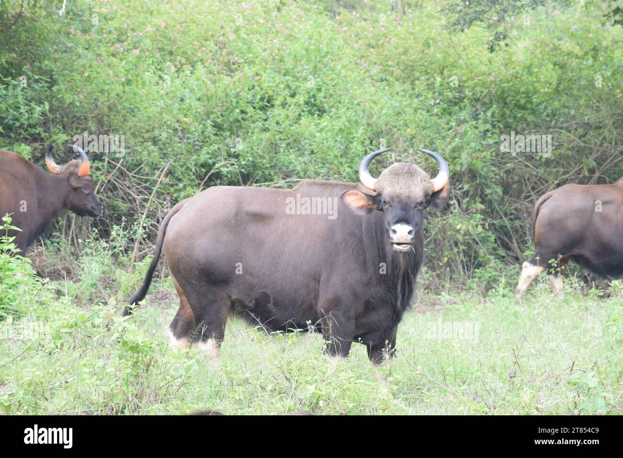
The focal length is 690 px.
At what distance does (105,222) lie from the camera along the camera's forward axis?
9.66 metres

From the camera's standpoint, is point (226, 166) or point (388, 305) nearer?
point (388, 305)

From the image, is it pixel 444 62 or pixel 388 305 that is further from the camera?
pixel 444 62

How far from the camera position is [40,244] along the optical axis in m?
9.21

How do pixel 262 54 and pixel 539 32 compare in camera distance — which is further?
pixel 539 32

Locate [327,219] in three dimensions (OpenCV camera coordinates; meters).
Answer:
(0.13, -0.08, 5.79)

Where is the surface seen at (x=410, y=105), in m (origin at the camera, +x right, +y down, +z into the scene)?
(1.48, -1.85, 10.35)

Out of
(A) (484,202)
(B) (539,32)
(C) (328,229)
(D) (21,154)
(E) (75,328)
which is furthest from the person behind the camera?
(B) (539,32)

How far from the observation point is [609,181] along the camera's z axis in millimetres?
10742

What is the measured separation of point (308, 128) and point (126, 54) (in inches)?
123

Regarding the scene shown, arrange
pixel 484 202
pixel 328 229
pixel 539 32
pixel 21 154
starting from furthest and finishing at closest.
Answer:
pixel 539 32, pixel 484 202, pixel 21 154, pixel 328 229

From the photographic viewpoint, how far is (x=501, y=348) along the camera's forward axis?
6.14 meters

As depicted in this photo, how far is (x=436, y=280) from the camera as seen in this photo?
31.7 ft

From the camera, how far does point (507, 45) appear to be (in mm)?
9852

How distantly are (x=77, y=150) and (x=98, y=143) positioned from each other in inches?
31.0

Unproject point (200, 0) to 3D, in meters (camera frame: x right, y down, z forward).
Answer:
(-2.15, -4.44, 13.47)

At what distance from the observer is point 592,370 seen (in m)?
4.73

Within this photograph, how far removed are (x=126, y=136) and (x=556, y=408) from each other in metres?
6.93

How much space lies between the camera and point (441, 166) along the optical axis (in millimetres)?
5734

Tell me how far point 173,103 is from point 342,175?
8.41 ft

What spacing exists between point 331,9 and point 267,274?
1348 cm

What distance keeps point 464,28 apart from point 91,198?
226 inches

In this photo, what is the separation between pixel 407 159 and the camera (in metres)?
9.72
